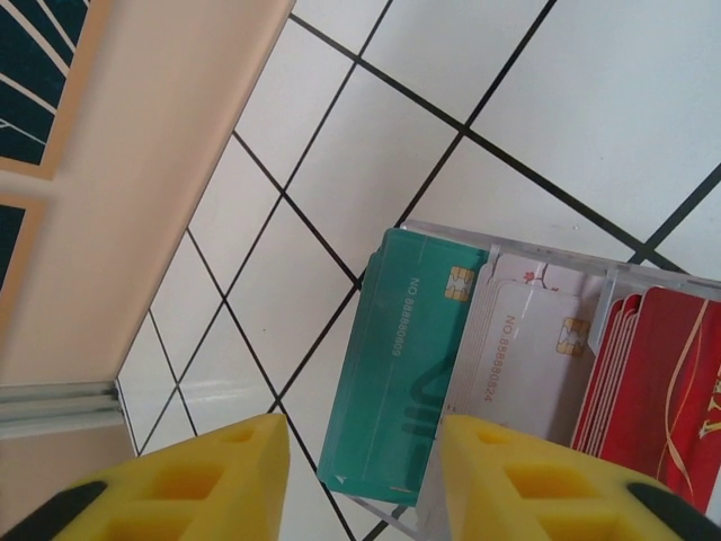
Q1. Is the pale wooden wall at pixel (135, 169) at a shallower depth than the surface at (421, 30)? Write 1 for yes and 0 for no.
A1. 0

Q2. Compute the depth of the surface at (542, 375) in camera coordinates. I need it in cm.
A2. 12.6 centimetres

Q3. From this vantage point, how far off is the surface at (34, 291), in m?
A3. 0.410 metres

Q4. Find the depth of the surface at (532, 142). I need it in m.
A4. 0.194 metres

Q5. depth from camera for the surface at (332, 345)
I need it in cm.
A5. 26.2 centimetres

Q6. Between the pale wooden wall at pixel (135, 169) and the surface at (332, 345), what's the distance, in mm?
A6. 255 millimetres

